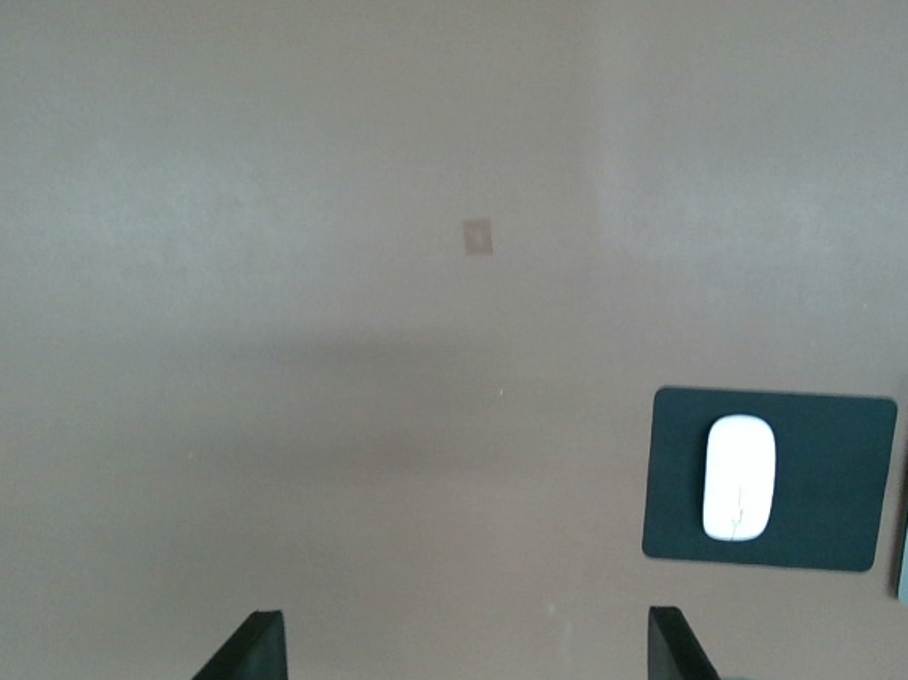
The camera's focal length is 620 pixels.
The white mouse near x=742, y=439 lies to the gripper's right.
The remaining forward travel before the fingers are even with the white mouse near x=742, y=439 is 37.1 cm.
